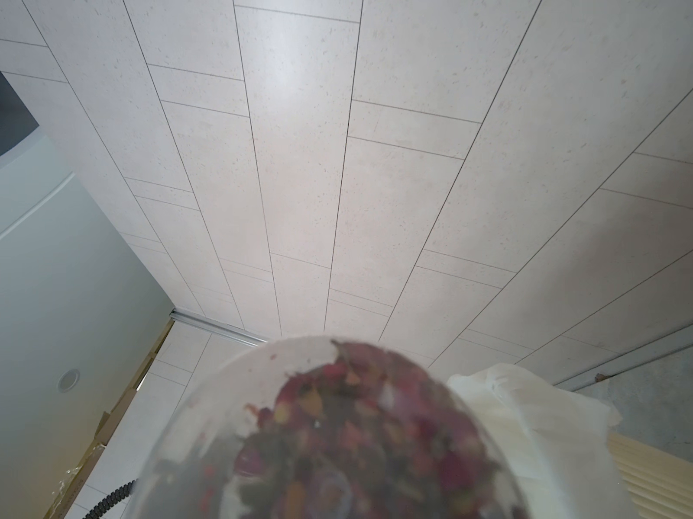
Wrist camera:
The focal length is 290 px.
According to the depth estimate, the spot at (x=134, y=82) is thirteen inches from the camera.
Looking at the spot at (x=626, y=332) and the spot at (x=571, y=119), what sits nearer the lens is the spot at (x=571, y=119).
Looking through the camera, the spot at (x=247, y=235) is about twenty inches away.
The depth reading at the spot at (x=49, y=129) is seventeen inches.
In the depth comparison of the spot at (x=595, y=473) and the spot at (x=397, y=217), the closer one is the spot at (x=595, y=473).
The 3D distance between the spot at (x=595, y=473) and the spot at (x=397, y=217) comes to twelve inches.
